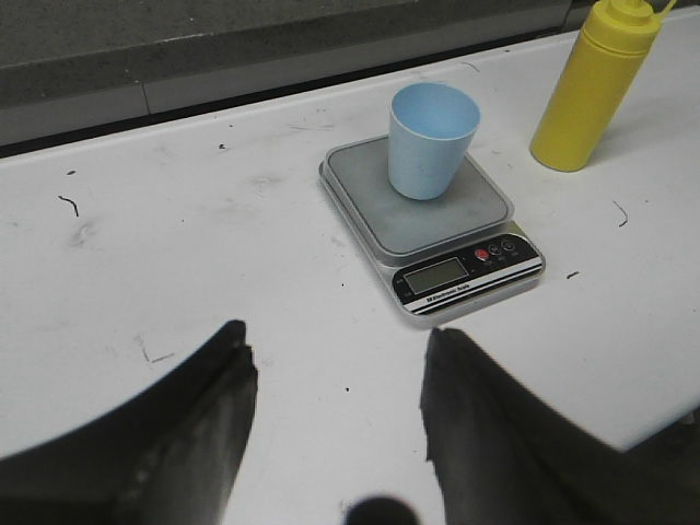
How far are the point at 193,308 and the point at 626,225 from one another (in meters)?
0.425

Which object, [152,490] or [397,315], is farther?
[397,315]

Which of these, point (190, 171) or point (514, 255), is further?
point (190, 171)

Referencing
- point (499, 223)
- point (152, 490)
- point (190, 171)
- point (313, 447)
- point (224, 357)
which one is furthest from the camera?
point (190, 171)

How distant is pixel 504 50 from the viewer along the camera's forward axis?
746 millimetres

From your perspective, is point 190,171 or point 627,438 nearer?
point 627,438

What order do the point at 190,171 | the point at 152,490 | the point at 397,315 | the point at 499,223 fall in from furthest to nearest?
the point at 190,171
the point at 499,223
the point at 397,315
the point at 152,490

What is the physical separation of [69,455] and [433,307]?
38.5cm

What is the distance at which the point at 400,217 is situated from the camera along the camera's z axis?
1.563 ft

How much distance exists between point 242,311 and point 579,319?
288 mm

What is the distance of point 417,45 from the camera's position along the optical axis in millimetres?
682

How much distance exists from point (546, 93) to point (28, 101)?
0.581 metres

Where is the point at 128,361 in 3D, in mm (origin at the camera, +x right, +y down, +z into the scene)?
(-168, 93, 408)

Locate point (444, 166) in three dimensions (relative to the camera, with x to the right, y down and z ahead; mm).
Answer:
(79, -60, 450)

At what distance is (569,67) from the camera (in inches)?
20.78

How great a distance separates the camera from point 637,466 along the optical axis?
0.229ft

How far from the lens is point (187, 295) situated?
450mm

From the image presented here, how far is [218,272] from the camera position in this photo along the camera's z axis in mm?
467

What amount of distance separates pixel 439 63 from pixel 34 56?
0.464 meters

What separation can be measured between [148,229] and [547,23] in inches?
24.36

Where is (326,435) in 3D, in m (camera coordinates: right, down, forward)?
(-0.017, 0.141, 0.384)

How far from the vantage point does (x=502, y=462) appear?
8.1cm

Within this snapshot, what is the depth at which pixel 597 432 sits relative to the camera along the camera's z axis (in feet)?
1.317
